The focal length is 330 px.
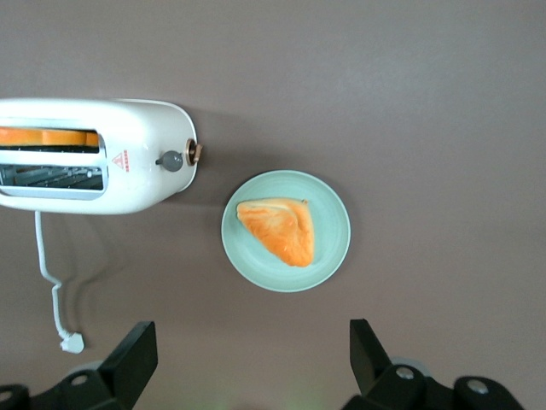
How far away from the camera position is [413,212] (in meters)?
0.51

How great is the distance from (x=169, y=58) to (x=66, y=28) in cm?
15.9

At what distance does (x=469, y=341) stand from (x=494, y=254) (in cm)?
16.1

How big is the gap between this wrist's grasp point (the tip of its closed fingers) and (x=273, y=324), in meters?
0.45

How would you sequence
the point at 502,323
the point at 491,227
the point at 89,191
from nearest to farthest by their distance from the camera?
the point at 89,191 → the point at 491,227 → the point at 502,323

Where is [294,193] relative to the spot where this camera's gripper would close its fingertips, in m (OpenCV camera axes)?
(0.038, -0.072, 0.353)

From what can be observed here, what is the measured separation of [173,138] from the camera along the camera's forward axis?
0.41 m

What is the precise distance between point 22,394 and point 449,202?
1.733 feet

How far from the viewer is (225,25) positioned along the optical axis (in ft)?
1.51

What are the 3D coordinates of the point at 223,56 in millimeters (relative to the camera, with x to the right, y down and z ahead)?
(-77, -214, 470)

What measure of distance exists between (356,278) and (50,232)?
53.2 cm

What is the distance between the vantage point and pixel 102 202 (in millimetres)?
371

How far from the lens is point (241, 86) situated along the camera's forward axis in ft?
1.57

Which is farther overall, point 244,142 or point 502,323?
point 502,323

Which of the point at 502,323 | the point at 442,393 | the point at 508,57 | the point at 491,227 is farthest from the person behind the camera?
the point at 502,323

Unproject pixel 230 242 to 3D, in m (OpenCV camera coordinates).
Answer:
(-0.074, 0.058, 0.529)

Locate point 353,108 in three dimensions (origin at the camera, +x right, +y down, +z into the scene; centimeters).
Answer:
(11.1, -14.0, 47.4)

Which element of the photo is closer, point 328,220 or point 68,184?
point 68,184

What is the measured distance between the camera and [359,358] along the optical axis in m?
0.12

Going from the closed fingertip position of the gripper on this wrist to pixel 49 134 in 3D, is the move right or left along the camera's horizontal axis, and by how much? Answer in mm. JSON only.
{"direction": "left", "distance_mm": 215}

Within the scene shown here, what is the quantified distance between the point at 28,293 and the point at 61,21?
0.47 meters

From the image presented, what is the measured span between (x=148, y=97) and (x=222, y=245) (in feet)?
0.84

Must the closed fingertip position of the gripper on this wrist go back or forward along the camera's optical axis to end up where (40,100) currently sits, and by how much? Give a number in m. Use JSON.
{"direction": "forward", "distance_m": 0.197}

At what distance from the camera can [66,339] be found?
1.962 ft

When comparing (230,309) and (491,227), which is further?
(230,309)

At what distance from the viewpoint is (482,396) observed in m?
0.08

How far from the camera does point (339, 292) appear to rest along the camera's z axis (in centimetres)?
55.2
